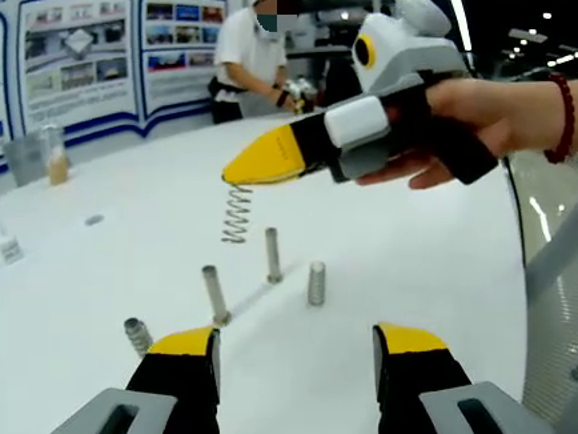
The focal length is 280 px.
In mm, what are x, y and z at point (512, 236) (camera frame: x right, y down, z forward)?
(321, 35, 314)

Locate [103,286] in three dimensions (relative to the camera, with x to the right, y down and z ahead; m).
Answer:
(-0.210, 0.083, 0.264)

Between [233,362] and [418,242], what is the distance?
25.7cm

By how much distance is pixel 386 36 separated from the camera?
150 millimetres

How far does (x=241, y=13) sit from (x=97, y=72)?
3.969 ft

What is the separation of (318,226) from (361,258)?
0.089 metres

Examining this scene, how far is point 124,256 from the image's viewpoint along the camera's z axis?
0.320 meters

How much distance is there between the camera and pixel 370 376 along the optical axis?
0.581ft

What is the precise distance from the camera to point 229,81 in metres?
1.404

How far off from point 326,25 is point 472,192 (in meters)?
3.747

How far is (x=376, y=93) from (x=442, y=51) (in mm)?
66

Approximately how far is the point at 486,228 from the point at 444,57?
0.981 feet

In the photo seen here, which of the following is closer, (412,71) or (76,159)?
(412,71)

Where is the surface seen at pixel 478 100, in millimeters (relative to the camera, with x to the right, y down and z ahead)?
(124, -73, 142)

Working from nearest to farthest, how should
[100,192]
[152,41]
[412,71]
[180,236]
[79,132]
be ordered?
[412,71] → [180,236] → [100,192] → [79,132] → [152,41]

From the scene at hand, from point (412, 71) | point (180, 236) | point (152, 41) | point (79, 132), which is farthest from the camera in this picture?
point (152, 41)

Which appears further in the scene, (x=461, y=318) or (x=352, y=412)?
(x=461, y=318)

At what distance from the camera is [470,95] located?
0.143 metres

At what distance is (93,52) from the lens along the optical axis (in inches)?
56.18

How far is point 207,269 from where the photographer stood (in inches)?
8.29

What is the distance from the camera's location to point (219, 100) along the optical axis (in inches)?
60.92

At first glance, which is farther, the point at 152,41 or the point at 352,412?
the point at 152,41

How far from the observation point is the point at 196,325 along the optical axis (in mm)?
229
